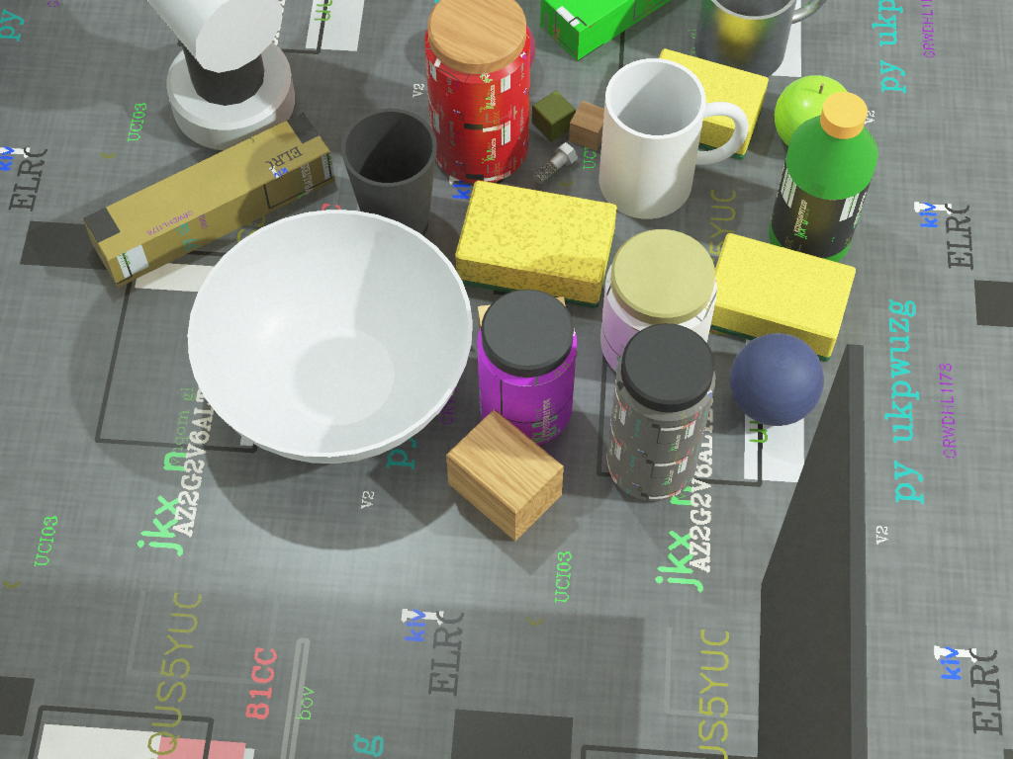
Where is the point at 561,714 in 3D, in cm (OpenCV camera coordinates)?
(3.6, 22.0, 112.5)

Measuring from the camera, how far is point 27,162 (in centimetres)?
133.2

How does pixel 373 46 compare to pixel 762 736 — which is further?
pixel 373 46

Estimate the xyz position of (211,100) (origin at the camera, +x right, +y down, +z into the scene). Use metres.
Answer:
(-0.226, -0.214, 1.312)

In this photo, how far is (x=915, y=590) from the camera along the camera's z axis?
1165mm

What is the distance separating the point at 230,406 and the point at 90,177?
25.8 centimetres

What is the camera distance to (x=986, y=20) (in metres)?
1.397

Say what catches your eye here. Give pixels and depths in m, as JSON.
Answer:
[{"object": "mug", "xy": [658, 161], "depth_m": 1.240}, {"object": "jar", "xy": [479, 87], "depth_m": 1.210}]

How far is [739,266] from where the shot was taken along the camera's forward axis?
1.243m

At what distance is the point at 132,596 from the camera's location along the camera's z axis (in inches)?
45.81

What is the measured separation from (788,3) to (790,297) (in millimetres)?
241

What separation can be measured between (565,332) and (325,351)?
211 mm

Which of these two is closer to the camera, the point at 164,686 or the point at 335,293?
the point at 164,686

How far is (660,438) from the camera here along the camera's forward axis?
43.40 inches

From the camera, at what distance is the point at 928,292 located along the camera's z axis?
1.276 metres

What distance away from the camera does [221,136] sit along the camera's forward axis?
1.317 m

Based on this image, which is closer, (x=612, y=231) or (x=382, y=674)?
(x=382, y=674)

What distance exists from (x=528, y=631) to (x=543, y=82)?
1.514ft
